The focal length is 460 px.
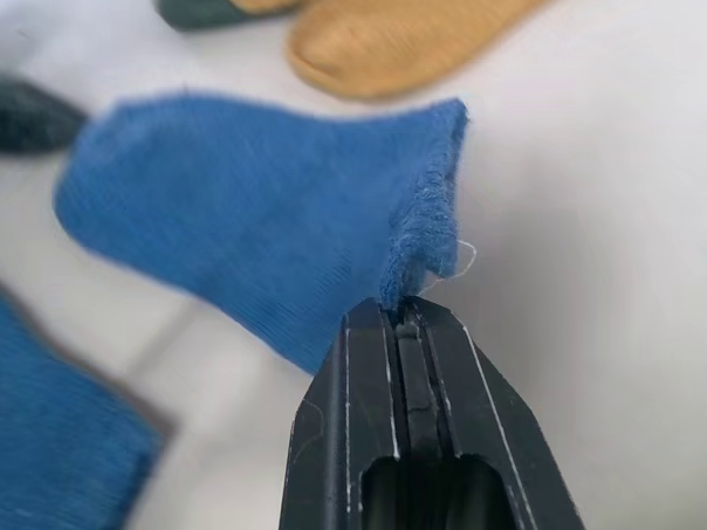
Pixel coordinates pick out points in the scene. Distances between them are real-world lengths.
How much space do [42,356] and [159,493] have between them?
0.206ft

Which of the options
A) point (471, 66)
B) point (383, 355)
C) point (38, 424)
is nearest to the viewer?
point (383, 355)

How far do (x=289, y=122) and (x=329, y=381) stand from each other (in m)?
0.115

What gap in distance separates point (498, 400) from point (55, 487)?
0.390ft

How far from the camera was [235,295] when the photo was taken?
13.3 centimetres

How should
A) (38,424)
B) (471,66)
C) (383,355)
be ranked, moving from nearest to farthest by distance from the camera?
(383,355) < (38,424) < (471,66)

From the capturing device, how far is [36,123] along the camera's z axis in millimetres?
207

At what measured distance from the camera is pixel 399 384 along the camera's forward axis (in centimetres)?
6.7

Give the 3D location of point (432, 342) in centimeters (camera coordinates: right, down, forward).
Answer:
(1.2, 1.2, 7.3)

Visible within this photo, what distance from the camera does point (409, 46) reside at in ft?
0.621

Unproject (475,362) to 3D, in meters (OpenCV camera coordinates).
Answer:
(0.018, 0.015, 0.070)

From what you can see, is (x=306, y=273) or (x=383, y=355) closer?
(x=383, y=355)

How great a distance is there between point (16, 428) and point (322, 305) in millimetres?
93

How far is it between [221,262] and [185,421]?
0.161ft

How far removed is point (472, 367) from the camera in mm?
69

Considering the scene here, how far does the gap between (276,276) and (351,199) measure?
0.032 meters

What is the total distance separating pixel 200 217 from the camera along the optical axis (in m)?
0.149

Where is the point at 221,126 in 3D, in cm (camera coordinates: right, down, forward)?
(-4.6, -4.8, 15.9)

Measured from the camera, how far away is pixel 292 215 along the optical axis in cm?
14.2

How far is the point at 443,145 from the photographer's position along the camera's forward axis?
126 millimetres

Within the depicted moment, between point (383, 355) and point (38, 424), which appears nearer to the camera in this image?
point (383, 355)

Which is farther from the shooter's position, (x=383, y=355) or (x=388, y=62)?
(x=388, y=62)

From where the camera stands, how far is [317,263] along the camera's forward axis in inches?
5.15
